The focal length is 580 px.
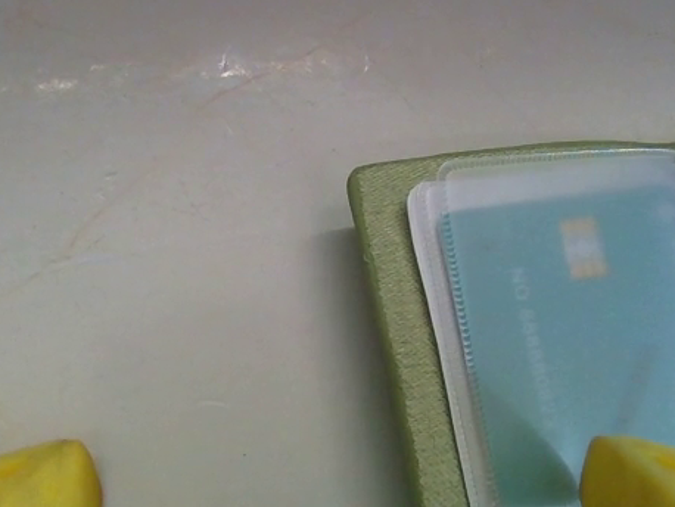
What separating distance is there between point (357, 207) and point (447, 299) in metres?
0.022

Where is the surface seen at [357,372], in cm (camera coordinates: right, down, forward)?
(0.4, 2.2, 10.7)

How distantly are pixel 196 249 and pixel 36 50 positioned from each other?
47 millimetres

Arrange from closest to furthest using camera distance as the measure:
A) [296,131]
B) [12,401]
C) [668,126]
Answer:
[12,401], [296,131], [668,126]

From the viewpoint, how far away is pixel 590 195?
4.31 inches

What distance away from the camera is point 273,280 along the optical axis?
10.7 centimetres

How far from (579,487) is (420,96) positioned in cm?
7.9

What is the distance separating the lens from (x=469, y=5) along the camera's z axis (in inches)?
5.06

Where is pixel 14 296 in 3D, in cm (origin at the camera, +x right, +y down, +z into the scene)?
(-5.4, 0.7, 9.6)

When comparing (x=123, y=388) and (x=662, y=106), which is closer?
(x=123, y=388)

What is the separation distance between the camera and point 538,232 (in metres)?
0.105

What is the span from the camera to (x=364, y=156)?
116mm

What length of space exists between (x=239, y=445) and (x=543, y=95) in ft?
0.318

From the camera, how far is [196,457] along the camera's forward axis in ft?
0.322

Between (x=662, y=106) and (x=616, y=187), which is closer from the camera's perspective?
(x=616, y=187)

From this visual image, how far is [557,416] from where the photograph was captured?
0.328ft

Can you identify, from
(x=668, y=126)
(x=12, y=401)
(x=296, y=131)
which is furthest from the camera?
(x=668, y=126)

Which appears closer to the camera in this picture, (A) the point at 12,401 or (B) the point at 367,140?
(A) the point at 12,401

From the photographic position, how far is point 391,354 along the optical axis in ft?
0.317

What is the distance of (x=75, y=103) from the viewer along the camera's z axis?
104 millimetres

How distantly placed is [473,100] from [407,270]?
0.153ft

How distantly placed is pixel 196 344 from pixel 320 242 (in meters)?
0.029

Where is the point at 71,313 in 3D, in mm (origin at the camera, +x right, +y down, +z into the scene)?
(-45, 10, 97)
